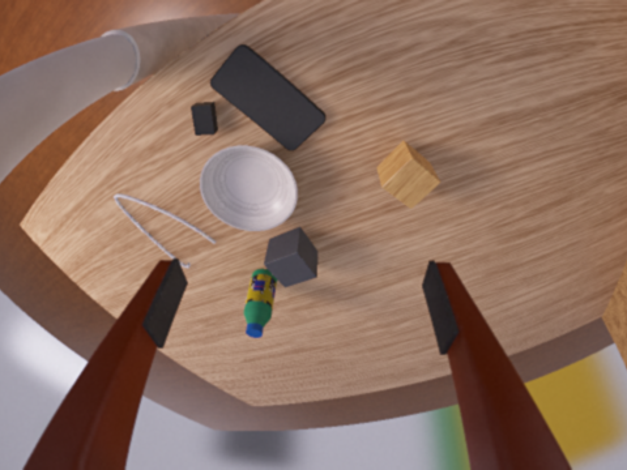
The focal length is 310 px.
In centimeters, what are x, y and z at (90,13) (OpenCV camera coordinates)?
(-100.7, -97.0, 86.2)

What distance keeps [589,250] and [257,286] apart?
754 mm

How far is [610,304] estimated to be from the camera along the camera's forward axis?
0.653 meters

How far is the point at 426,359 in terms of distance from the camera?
2.724 ft

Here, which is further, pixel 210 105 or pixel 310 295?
pixel 310 295

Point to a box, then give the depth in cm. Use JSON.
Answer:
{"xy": [291, 257], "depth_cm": 47.5}

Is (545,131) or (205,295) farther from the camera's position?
(205,295)

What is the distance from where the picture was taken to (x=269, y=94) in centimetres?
36.5

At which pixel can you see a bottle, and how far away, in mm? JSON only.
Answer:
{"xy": [259, 302], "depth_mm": 527}

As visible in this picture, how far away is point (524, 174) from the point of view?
0.418 m

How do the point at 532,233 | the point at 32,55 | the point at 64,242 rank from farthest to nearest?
the point at 32,55, the point at 64,242, the point at 532,233

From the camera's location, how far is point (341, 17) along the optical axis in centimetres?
30.2

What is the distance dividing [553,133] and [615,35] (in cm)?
21.5

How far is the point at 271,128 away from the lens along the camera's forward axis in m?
0.396

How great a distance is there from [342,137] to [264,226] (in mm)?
182

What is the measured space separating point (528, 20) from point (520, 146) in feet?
0.648

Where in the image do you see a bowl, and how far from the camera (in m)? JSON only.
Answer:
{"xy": [248, 188], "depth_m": 0.466}

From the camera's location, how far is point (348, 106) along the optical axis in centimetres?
37.8

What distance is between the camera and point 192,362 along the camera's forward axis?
2.998ft

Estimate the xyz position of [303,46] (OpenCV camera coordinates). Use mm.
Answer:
(-15, -231, 329)

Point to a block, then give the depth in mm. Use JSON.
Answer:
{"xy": [406, 175], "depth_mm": 378}

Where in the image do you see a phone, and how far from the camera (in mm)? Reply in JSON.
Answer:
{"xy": [267, 98], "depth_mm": 368}
